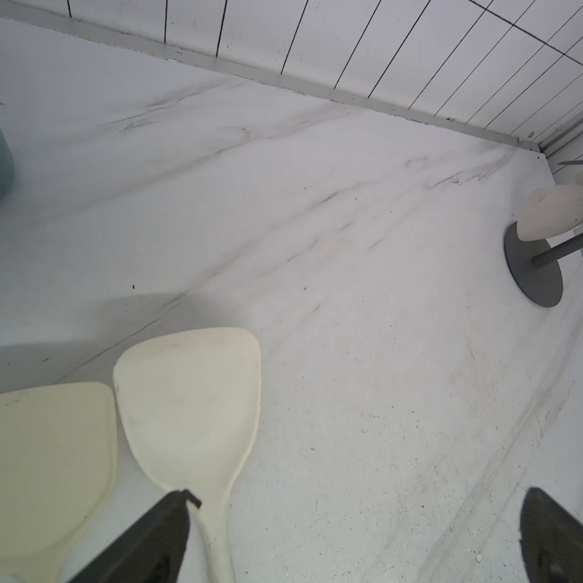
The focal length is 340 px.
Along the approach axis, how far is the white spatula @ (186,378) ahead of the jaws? Estimated 12.2 centimetres.
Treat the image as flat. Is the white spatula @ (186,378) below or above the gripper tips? The white spatula @ (186,378) appears above the gripper tips in the image.
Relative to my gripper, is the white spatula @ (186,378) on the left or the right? Looks like left.
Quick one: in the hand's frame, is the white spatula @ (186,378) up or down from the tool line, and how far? Move 5.4 centimetres down.
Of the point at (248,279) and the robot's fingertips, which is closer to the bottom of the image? The robot's fingertips are nearer the bottom of the image than the point at (248,279).
